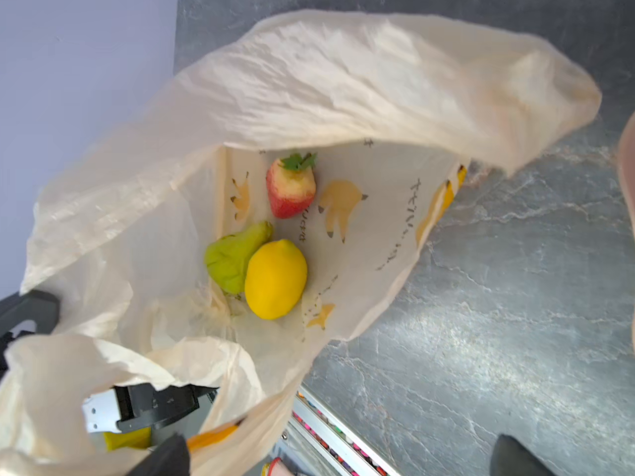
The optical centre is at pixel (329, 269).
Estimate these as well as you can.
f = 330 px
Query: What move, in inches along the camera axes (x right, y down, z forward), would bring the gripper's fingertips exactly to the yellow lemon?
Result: (-2.5, -1.4, 9.4)
